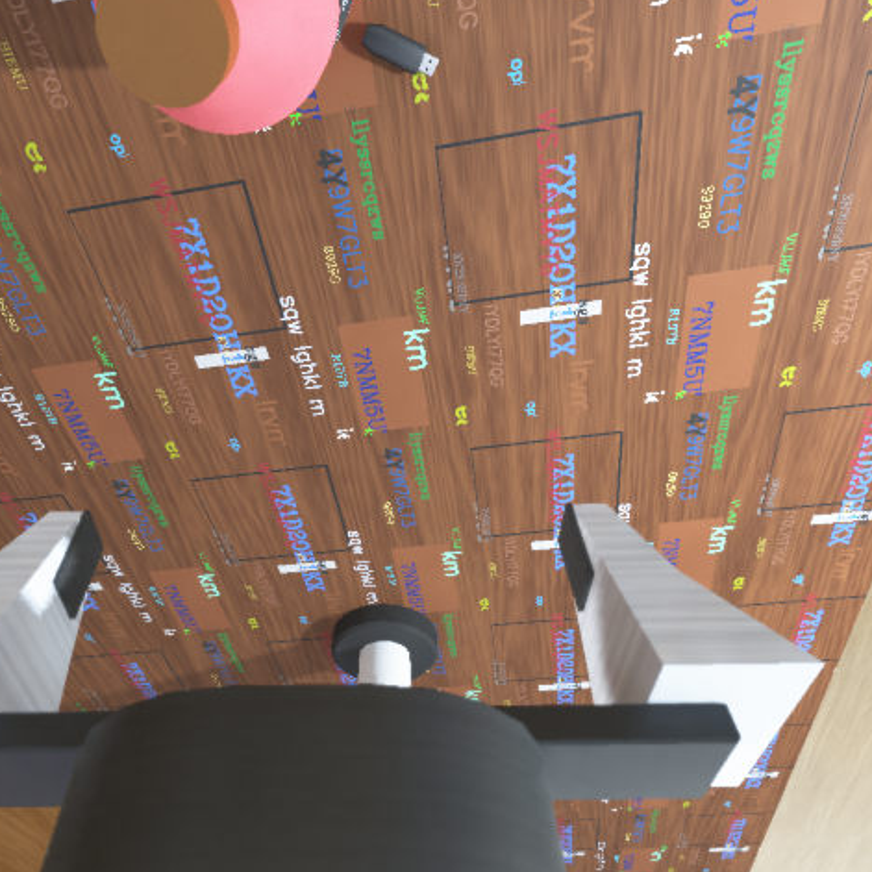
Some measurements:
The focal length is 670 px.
Q: What forward distance along the approach axis separates the fingertips from the plug?
A) 41.5 cm
B) 24.0 cm
A: B
Q: Moving forward 20 cm along where it's aimed, does the hand stay short of the bottle?
A) Yes
B) No
A: B
Q: What forward distance along the approach axis separates the fingertips from point (73,408)?
A) 25.6 cm
B) 39.7 cm
C) 61.6 cm
A: A
Q: How much lateral travel brings the tool tip in line with the bottle?
A) 3.0 cm left
B) 3.0 cm right
A: A
Q: How far left or right should I steer the arm to line up with the plug?
A) 2.2 cm left
B) 2.2 cm right
A: B
